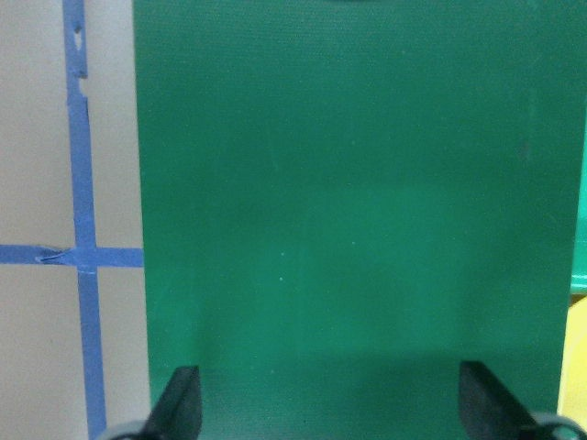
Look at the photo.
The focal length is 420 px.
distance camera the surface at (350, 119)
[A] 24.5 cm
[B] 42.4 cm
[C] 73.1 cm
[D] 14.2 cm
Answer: D
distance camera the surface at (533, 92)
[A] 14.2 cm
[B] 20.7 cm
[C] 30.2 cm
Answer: A
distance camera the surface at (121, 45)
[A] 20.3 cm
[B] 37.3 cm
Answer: A
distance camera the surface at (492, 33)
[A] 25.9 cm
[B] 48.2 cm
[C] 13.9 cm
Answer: C
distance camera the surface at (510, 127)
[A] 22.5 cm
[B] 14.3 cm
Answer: B
